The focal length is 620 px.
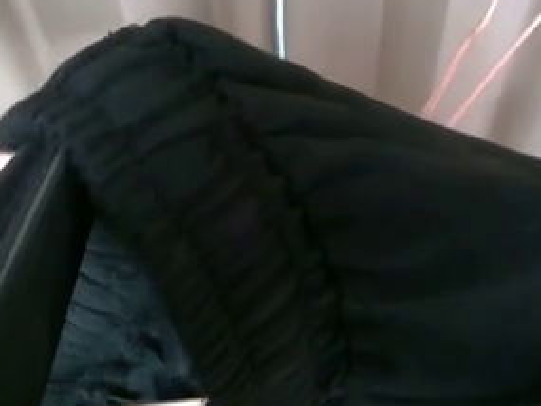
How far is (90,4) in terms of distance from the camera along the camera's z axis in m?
0.830

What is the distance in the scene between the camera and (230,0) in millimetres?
745

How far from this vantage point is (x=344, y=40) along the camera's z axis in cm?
74.0

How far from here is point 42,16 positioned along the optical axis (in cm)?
88.1

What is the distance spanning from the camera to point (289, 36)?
0.717 metres

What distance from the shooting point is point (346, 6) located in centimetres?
69.5
